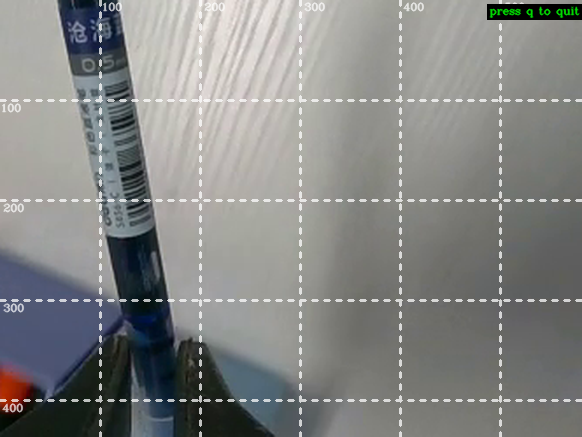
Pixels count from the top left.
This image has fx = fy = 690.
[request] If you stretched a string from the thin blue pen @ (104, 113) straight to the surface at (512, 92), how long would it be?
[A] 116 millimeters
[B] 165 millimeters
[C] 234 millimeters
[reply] B
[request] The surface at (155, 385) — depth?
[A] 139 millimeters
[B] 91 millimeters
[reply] A
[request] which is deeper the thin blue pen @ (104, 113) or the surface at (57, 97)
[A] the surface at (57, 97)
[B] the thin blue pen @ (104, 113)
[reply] A
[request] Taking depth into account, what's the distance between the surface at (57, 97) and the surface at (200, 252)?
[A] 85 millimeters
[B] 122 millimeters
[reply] A
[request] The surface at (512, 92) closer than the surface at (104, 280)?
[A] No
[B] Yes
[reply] B
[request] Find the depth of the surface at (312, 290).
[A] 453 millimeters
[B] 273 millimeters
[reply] B
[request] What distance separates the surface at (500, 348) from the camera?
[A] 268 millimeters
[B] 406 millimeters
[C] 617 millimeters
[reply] A
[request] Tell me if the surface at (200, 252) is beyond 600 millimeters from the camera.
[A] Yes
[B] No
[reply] B
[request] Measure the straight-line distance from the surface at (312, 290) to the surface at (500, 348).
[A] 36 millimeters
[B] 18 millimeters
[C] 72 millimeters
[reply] C
